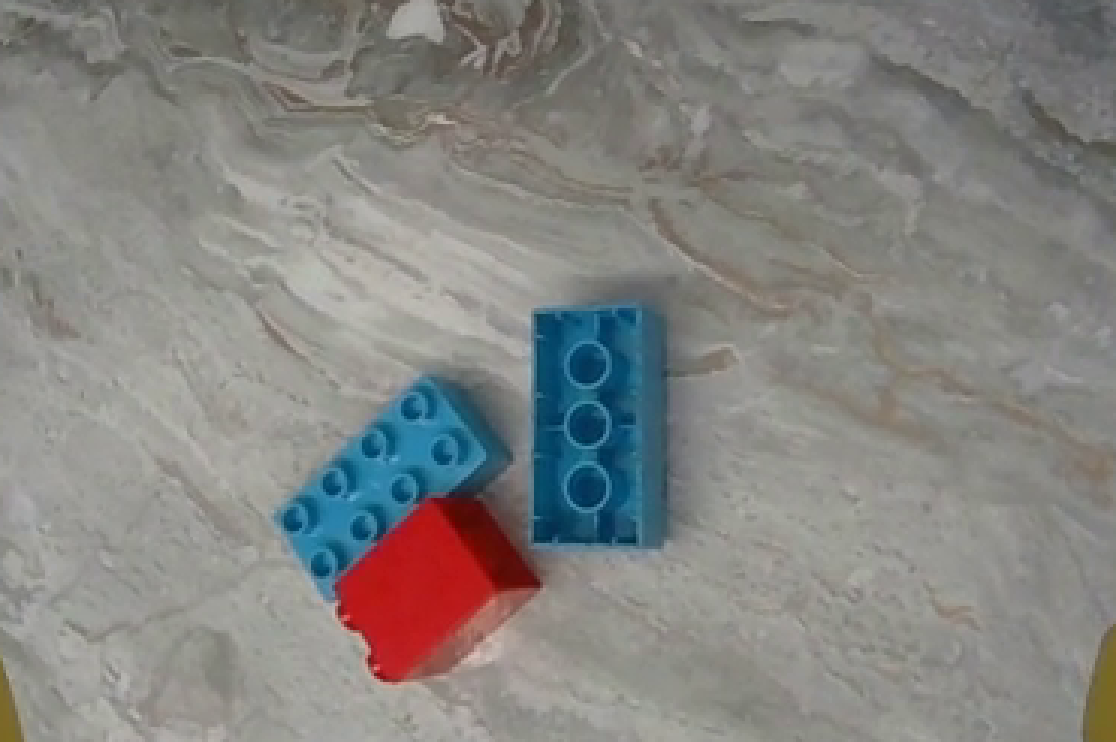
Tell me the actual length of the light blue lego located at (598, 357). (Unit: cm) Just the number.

6.2

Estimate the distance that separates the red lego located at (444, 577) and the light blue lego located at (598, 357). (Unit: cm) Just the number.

7.1

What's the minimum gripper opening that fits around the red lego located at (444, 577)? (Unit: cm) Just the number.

4.6

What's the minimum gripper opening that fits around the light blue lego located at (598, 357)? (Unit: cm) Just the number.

3.5

